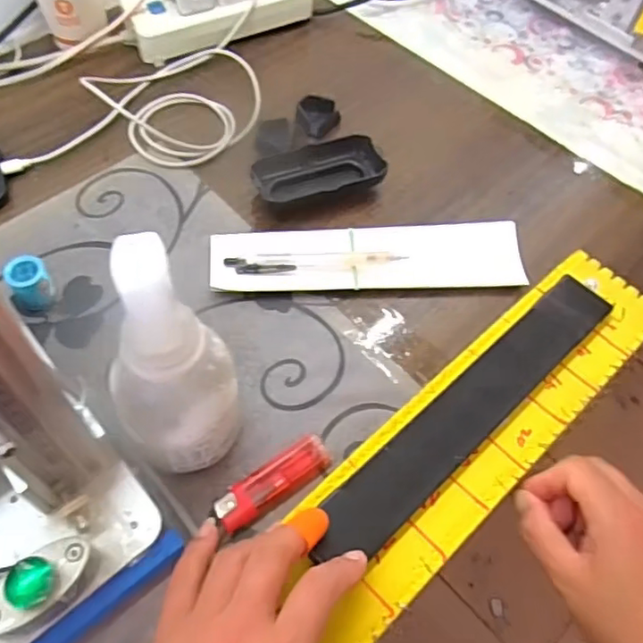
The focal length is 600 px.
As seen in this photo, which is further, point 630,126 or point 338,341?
point 630,126

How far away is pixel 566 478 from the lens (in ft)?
1.204

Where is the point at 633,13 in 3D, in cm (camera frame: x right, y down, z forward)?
(31.4, -30.9, 60.1)

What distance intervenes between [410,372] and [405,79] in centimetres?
33.1

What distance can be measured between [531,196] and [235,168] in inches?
10.30

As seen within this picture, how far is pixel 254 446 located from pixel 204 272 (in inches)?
5.57

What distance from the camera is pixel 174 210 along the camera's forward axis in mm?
489

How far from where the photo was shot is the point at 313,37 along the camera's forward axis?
0.632 meters

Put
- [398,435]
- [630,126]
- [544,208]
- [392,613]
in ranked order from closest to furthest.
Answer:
[392,613] < [398,435] < [544,208] < [630,126]

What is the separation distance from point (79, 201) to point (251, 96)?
18.9 cm

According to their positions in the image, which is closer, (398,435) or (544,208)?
(398,435)

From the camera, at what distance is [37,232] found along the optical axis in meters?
0.468

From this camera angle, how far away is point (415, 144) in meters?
0.549

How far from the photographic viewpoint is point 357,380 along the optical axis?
0.420 metres

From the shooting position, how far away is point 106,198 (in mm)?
493

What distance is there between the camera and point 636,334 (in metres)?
0.440

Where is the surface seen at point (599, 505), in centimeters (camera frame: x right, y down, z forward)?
(15.7, 10.4, 34.6)

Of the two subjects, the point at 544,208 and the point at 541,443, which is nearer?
the point at 541,443

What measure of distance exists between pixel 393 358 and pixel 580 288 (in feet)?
0.497

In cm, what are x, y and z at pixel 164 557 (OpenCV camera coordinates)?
(-8.8, 13.3, 33.7)

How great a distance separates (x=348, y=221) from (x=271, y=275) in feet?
0.289

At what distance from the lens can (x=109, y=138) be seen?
1.731 feet

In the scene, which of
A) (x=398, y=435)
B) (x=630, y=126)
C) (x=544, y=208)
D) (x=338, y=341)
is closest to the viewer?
(x=398, y=435)
